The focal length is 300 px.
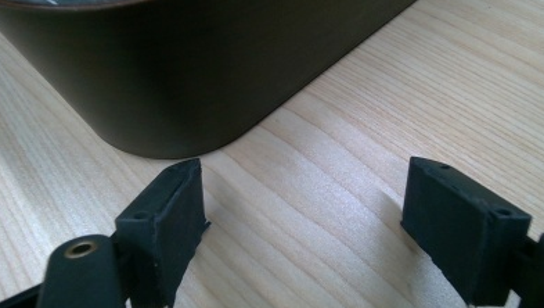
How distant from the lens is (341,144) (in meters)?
0.12

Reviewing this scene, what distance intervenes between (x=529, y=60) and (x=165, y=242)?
175 millimetres

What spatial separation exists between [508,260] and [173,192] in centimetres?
7.2

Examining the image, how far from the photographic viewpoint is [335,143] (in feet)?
0.39

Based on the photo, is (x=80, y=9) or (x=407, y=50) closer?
(x=80, y=9)

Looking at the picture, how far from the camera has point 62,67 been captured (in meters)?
0.08

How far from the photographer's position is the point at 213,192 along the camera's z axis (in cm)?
10.9

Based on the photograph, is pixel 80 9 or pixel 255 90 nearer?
pixel 80 9

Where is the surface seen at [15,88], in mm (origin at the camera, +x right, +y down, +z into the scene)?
(-115, -30, 137)

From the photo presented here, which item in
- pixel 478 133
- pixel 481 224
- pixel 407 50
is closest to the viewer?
pixel 481 224

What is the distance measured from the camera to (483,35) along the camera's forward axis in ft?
0.49

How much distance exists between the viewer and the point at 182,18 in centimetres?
6.8

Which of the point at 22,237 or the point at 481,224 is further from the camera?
the point at 22,237

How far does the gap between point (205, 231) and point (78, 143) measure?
0.07 metres

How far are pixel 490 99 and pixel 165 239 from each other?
0.14 metres

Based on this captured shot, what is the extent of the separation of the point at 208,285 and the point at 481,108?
0.422 ft

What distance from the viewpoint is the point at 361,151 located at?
0.382ft

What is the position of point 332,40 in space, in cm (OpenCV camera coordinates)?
(2.5, -4.6, 12.2)

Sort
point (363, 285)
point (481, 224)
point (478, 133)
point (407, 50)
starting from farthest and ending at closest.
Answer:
point (407, 50) → point (478, 133) → point (363, 285) → point (481, 224)

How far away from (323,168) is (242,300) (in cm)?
5.3

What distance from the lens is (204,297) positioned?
0.301 feet

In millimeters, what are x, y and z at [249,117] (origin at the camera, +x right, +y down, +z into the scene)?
(-8, -14, 115)

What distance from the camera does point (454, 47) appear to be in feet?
0.48
